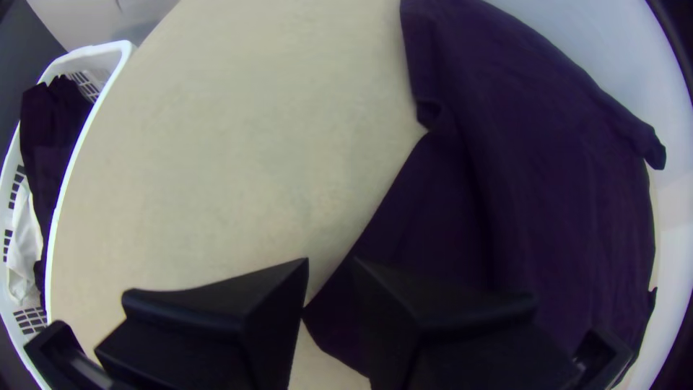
- I'd like the distance from the camera to pixel (x=427, y=162). Roughly is fine.
- It's about 0.15m away.
- Distance, pixel (x=135, y=87) to pixel (x=188, y=227)? Roughly is fine.
- ~0.15m
- is pixel (x=437, y=48) nearer to camera compared to pixel (x=278, y=188)
True or false?
- false
- Taking 0.08m as the threshold, is pixel (x=403, y=244) beyond it from the camera? True or false?
- true
- From the camera's point of view, is pixel (x=135, y=87) or pixel (x=188, y=227) farther away?
- Pixel (x=135, y=87) is the farther one.
- From this vantage point, how far off is pixel (x=206, y=185)? Roughly is fine.
- Estimated at 0.14m.
